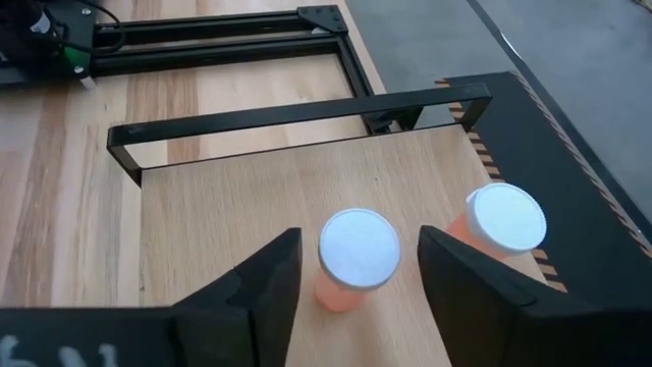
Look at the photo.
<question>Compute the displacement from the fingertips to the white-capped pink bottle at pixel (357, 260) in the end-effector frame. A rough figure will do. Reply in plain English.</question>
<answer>The end effector reaches the white-capped pink bottle at pixel (357, 260) with its fingertips after moving 2 millimeters to the left, 1 millimeter down and 10 millimeters back.</answer>
